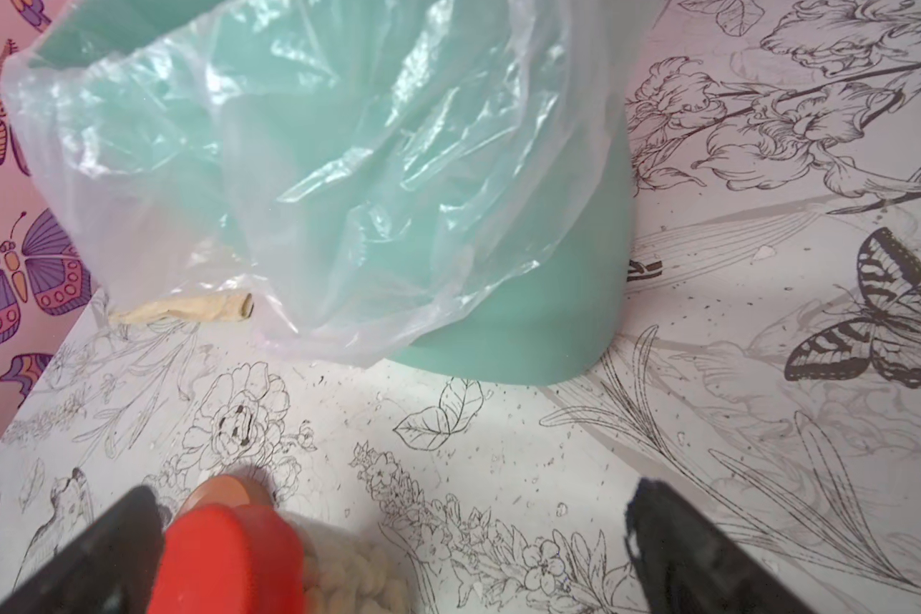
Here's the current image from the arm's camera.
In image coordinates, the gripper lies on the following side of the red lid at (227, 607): right.
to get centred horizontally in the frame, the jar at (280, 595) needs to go right.
